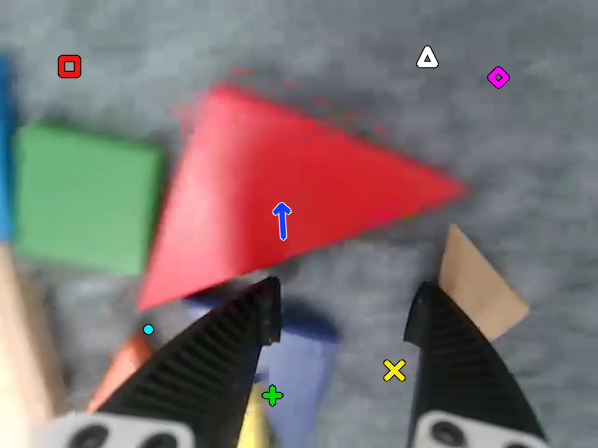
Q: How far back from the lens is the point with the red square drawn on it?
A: Roughly 10.8 cm.
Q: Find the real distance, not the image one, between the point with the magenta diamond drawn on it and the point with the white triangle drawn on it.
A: Roughly 1.8 cm.
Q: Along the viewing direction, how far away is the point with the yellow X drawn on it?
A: Roughly 13.5 cm.
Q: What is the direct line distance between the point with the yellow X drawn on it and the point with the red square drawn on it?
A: Roughly 12.7 cm.
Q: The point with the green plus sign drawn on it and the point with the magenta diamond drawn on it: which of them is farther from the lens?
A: The point with the green plus sign drawn on it.
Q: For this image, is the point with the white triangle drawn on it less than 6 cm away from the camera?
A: Nope.
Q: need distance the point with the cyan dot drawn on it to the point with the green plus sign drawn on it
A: Roughly 4.6 cm.
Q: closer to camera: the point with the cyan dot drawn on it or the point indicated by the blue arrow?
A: The point indicated by the blue arrow.
